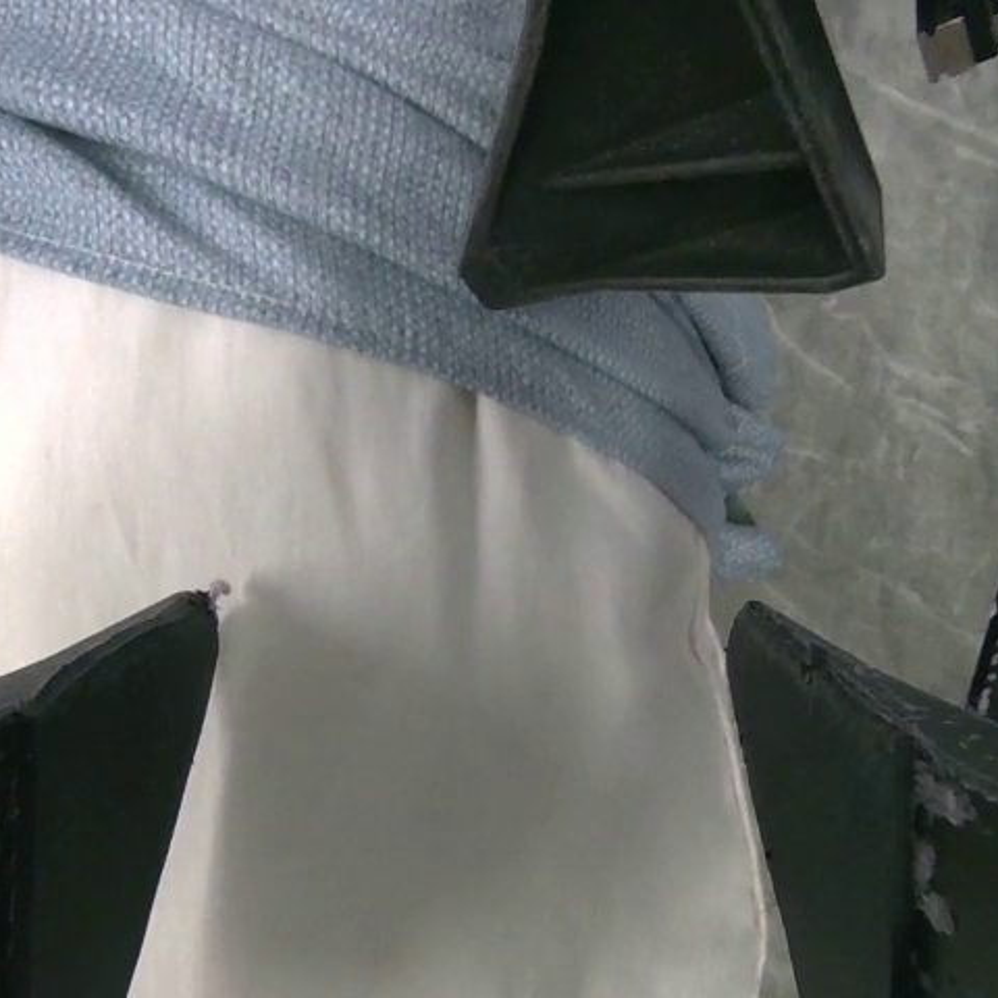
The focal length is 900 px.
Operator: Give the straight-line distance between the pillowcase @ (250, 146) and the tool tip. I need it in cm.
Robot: 10.2cm
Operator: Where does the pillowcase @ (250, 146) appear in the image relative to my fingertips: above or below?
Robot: above
